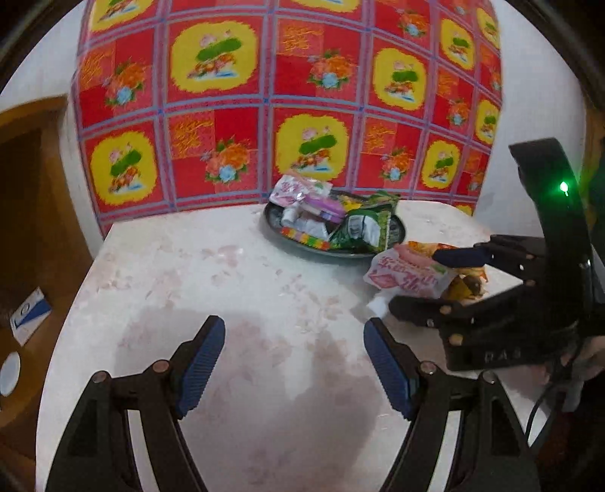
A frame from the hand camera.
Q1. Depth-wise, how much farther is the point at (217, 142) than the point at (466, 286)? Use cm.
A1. About 9.5 centimeters

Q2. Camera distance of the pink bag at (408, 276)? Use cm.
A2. About 17.4 centimeters

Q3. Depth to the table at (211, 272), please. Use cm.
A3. About 21.0 centimeters

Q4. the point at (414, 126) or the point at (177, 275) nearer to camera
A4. The point at (177, 275)

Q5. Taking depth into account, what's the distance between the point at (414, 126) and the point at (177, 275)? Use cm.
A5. About 43.6 centimeters

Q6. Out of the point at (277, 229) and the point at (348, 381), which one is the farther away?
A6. The point at (277, 229)

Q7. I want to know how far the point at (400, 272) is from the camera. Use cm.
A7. About 18.1 centimeters

